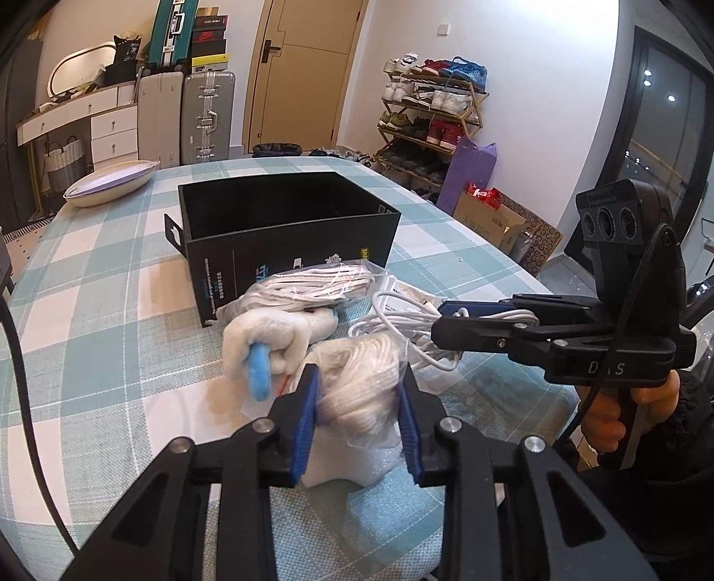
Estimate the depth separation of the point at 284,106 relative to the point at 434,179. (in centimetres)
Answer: Approximately 53.3 cm
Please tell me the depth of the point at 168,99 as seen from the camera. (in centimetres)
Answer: Approximately 116.0 cm
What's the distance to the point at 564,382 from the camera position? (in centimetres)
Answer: Approximately 9.9 cm
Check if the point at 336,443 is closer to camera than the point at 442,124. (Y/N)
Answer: Y
